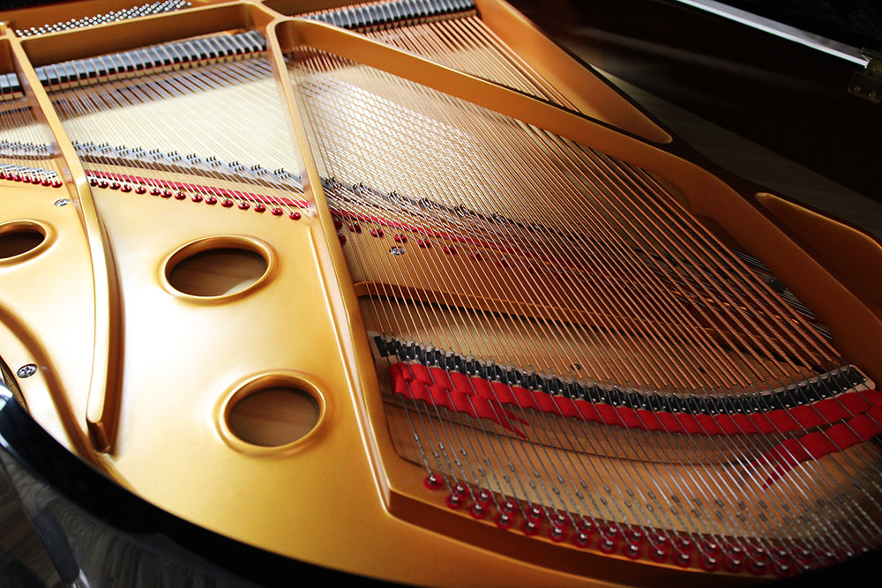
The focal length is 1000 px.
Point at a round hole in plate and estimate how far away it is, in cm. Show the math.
Location: (216, 268)
Endpoints: (166, 274), (267, 261)
Apparent span = √((267 - 166)² + (274 - 261)²) = 102 px
Real span ≈ 9.8 cm
Depth = focal length × real span / apparent span = 1000 × 9.8 / 102 = 96.1 cm
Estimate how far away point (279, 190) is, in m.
1.04
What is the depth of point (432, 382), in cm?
82.9
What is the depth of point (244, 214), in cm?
99.9
